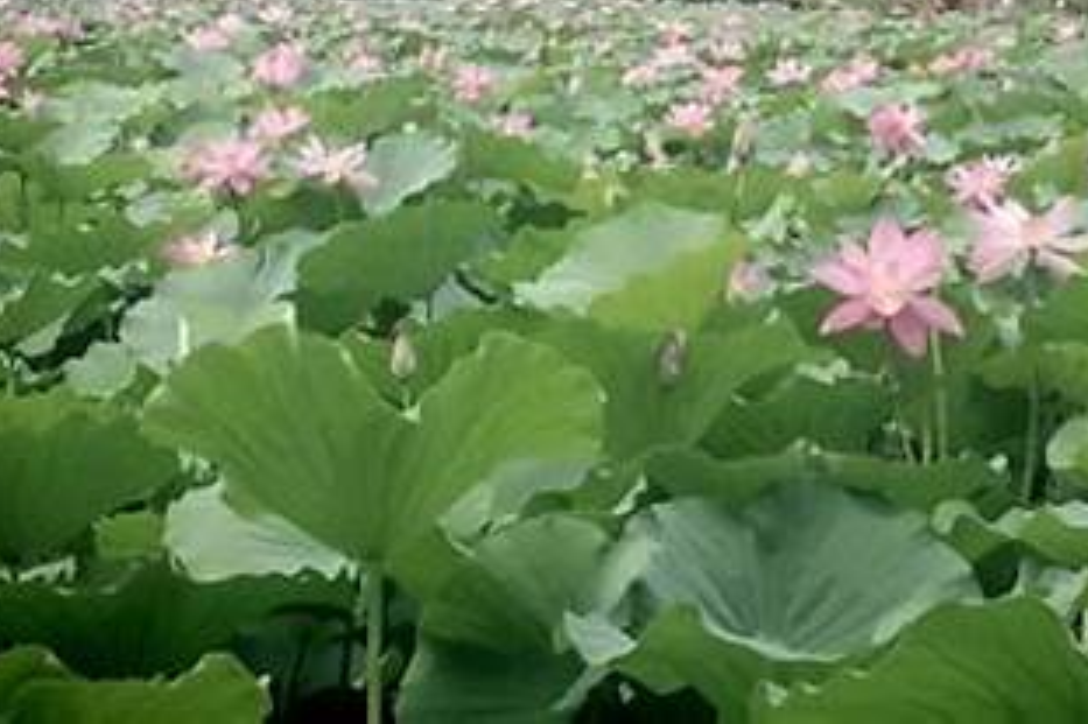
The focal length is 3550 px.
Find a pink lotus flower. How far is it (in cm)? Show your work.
Pixel: (890, 288)
Opposite edges: (827, 260), (960, 323)
Size in pixels = sqrt((960 - 827)^2 + (323 - 260)^2) = 147 px
Actual size ≈ 19.3 cm
Depth = focal length * actual size / size in pixels = 3550 * 19.3 / 147 = 466.1 cm
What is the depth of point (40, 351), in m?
4.802
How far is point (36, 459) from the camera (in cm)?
460.2
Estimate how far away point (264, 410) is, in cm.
457.0
